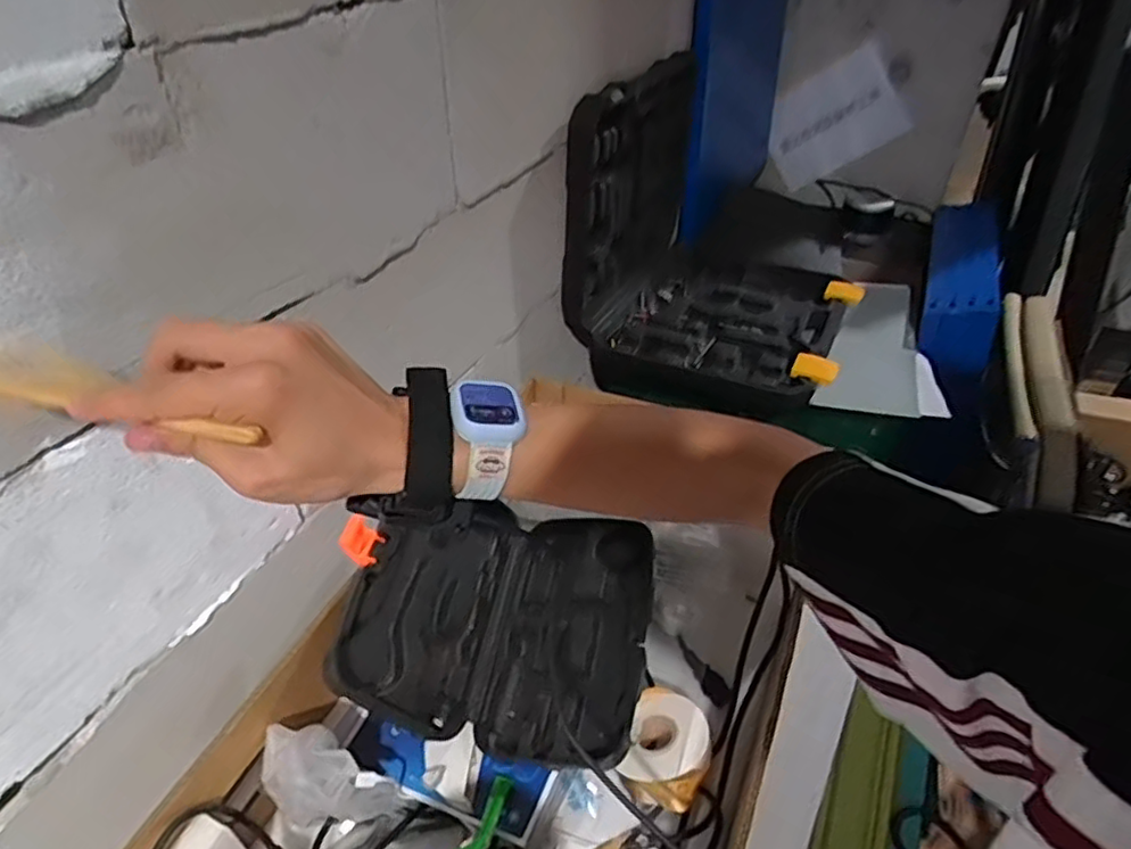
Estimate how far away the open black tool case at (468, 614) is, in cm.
66.5
